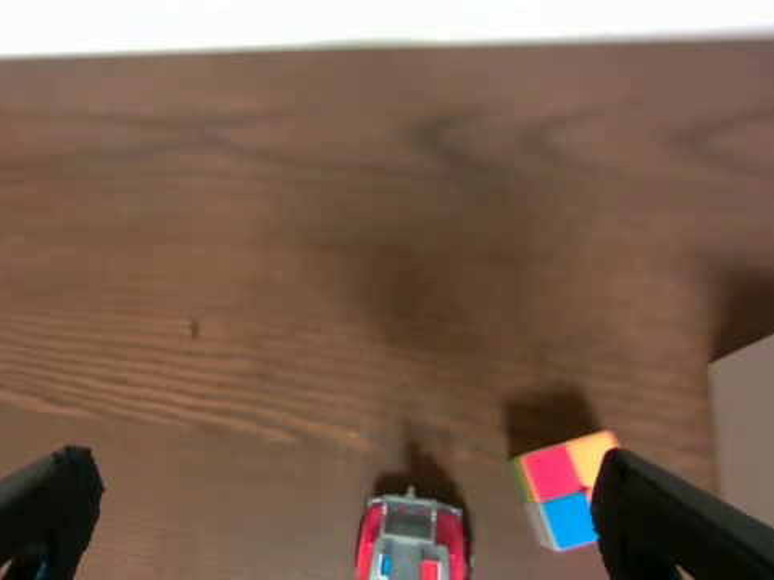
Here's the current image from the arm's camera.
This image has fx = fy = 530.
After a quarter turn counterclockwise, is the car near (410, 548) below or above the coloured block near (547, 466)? Below.
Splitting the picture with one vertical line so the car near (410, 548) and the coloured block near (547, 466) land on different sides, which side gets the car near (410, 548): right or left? Left.
